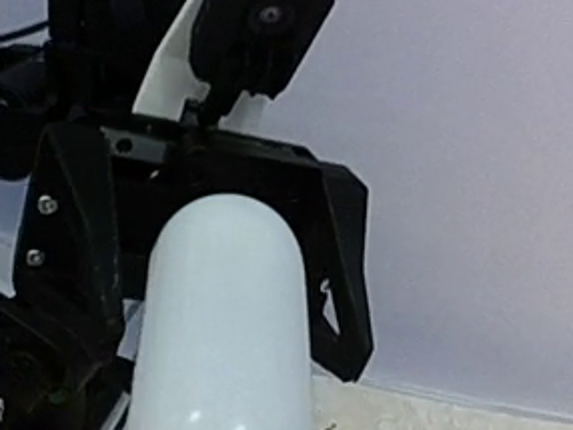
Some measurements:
Query: How far off is the point at (477, 147) from whoever took this picture?
Result: roughly 55 cm
Query: Tell me if the point at (103, 43) is beyond 10 cm from the camera. True or false?
Result: true
Query: Between the point at (477, 147) and the point at (167, 299), what's the distance?
Result: roughly 49 cm
Query: From where this photo was taken, how far away is the point at (33, 89)?
Result: roughly 32 cm
